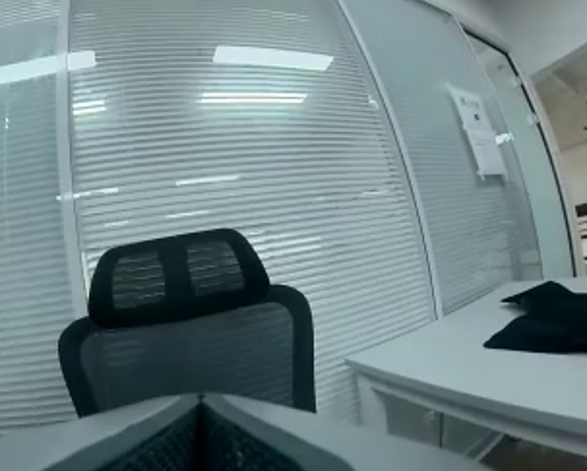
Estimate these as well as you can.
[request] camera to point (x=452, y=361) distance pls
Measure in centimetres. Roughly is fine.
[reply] 66
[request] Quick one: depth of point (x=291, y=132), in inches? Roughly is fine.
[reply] 35
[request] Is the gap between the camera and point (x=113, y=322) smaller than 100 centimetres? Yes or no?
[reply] yes
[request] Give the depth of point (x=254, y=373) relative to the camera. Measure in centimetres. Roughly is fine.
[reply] 55
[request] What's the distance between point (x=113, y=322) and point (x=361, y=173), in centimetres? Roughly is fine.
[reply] 86
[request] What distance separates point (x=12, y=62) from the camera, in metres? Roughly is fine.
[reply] 0.52
